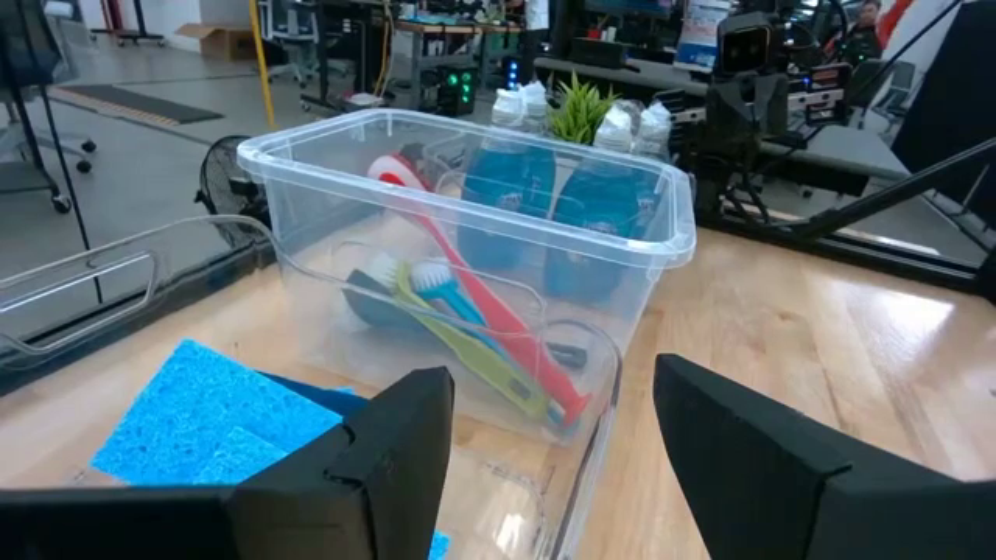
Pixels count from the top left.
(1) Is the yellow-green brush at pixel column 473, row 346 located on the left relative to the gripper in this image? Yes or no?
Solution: Yes
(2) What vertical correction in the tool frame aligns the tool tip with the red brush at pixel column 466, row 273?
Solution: 3.5 centimetres down
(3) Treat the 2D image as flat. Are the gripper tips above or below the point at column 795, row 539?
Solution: Above
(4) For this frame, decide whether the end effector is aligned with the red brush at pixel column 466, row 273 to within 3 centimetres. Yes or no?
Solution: No
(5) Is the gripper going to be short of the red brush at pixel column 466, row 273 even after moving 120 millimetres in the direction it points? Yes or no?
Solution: Yes
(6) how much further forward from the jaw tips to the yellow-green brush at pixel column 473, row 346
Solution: 17.7 centimetres
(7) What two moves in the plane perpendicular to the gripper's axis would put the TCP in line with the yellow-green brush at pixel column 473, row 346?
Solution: 2.8 centimetres left / 8.3 centimetres down
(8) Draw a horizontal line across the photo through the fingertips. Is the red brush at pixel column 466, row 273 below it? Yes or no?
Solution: No
